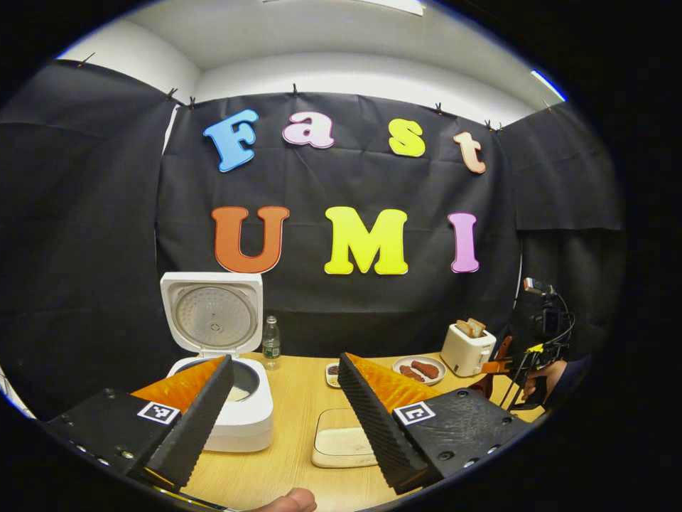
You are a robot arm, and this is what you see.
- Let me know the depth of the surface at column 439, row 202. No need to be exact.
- Approximately 87 cm
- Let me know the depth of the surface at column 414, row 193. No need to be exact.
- Approximately 86 cm
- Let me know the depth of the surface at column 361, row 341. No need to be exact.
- Approximately 83 cm
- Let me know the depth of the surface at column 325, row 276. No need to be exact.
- Approximately 81 cm
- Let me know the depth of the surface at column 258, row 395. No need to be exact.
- Approximately 31 cm
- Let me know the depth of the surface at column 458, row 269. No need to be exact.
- Approximately 86 cm
